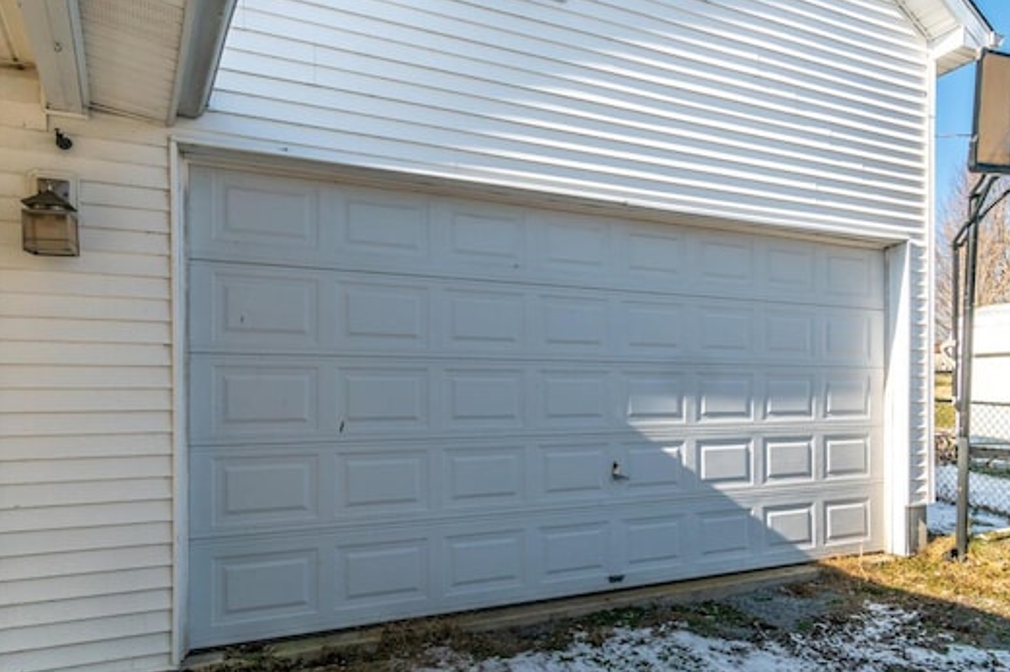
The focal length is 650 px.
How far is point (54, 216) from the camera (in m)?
2.754
